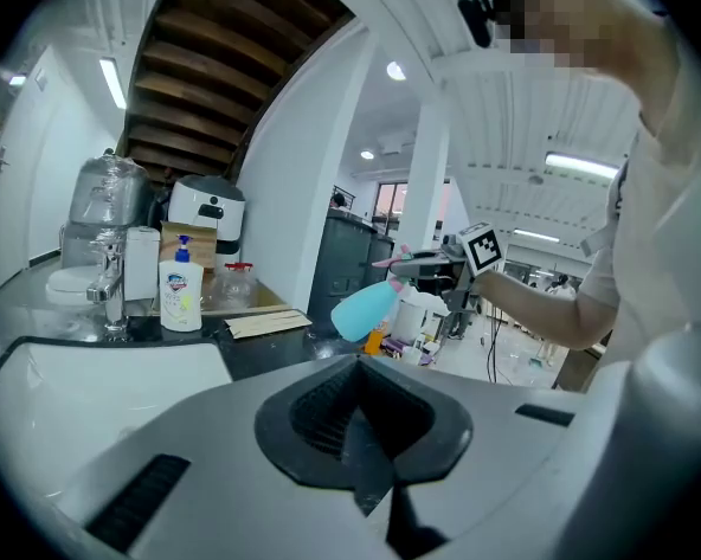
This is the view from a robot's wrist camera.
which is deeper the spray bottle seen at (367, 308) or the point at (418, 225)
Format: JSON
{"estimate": "point at (418, 225)"}
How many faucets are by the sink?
There is one faucet by the sink.
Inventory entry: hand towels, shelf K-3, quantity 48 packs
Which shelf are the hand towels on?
The hand towels are on shelf K-3.
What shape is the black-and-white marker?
Square
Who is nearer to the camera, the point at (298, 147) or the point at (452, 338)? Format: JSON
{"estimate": "point at (298, 147)"}
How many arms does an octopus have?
An octopus has eight arms.
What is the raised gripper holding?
A teal spray bottle
